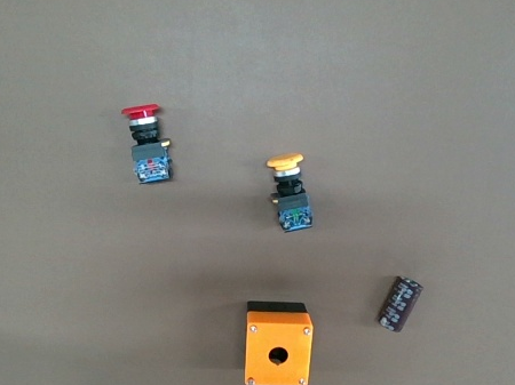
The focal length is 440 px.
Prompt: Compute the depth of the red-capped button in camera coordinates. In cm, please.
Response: Around 45.6 centimeters.

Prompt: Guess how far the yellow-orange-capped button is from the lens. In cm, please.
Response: Around 47.5 centimeters.

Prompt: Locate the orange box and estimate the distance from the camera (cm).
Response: [278, 346], 48.9 centimeters

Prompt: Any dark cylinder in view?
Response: Yep.

